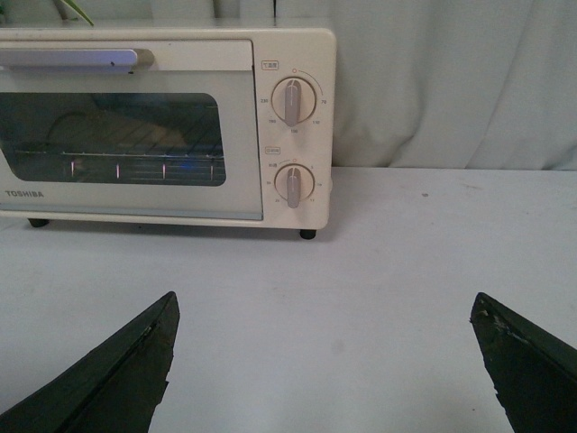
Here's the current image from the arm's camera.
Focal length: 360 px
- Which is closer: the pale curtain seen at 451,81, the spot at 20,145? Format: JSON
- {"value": "spot at 20,145"}
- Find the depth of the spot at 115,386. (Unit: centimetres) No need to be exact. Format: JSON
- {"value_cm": 7}
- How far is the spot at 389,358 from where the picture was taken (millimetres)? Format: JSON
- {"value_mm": 260}
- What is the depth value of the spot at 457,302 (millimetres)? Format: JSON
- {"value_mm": 308}
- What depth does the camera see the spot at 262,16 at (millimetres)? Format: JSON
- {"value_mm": 413}
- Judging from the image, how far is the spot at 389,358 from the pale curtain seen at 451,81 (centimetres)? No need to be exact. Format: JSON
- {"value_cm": 37}
